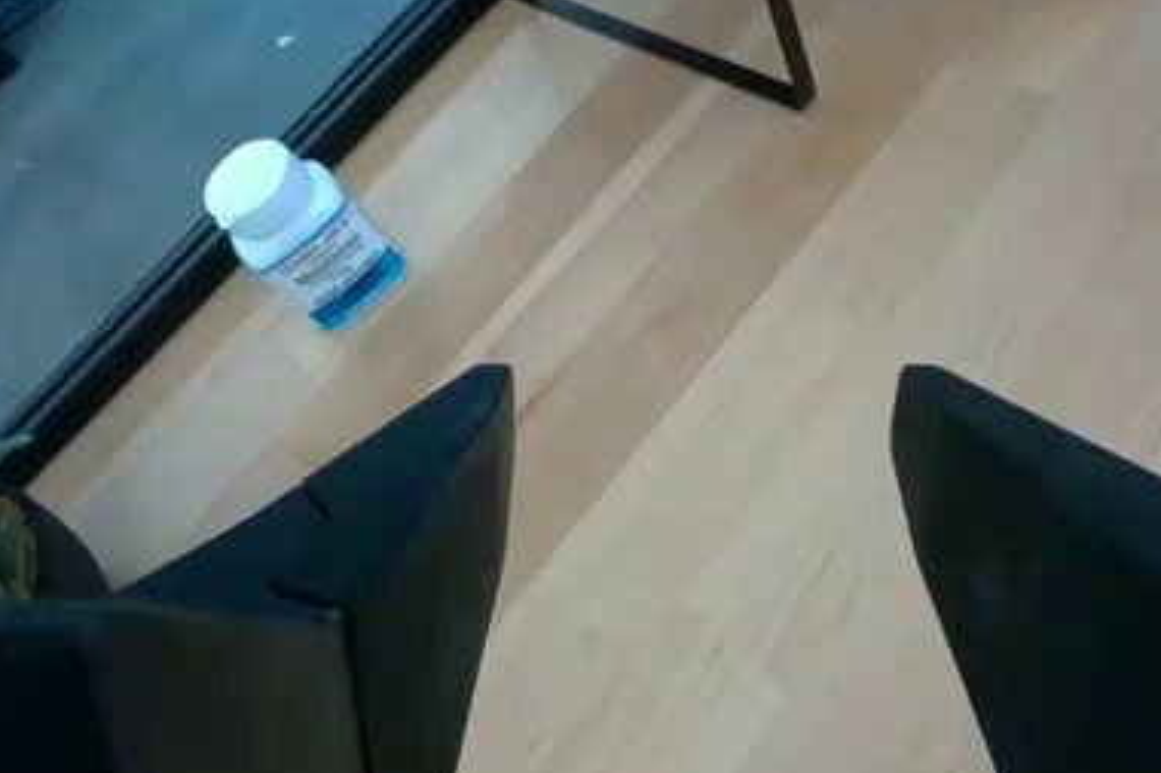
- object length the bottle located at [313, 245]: 4 in
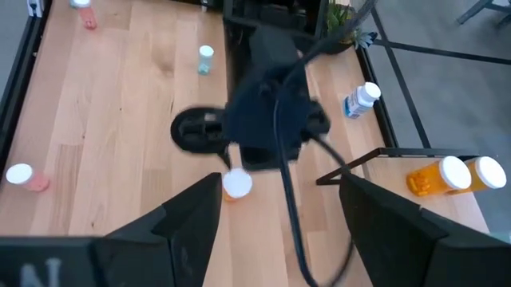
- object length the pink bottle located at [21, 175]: 2 in
